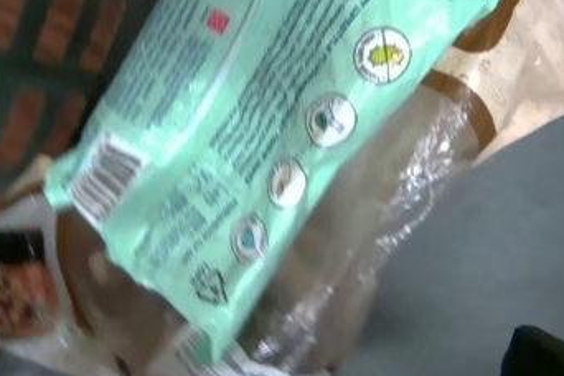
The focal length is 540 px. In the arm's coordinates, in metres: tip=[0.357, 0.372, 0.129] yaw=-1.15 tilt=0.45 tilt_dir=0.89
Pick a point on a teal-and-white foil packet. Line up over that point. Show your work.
Teal-and-white foil packet: pixel (312, 12)
Spot straight below the gripper: (280, 269)
Error right in the image ≈ 0.008 m
Error up in the image ≈ 0.069 m
Image right, in the arm's axes = (cos(yaw), sin(yaw)) = (cos(-1.15), sin(-1.15)) = (0.408, -0.913)
Image up, in the arm's axes = (-sin(yaw), cos(yaw)) = (0.913, 0.408)
Move = error right × image right + error up × image up = 0.008 × (0.408, -0.913) + 0.069 × (0.913, 0.408) = (0.066, 0.021) m
Target = tip + move = (0.357, 0.372) + (0.066, 0.021) = (0.423, 0.393) m
Length of the move = √(0.066² + 0.021²) = 0.069 m
Lined up already (within 0.02 m)? 0.069 ≥ 0.02, so no
